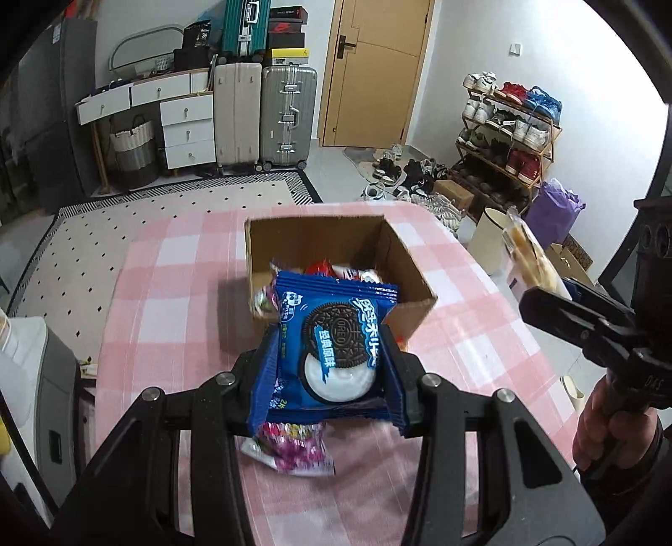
pixel of the upright Oreo packet: <331, 336>
can see the cardboard box: Y
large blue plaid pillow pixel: no large blue plaid pillow in view
farther from camera (the spot at <139, 387> vs the spot at <206, 410>): spot at <139, 387>
the table located at <168, 294> camera range (millimeters): 345
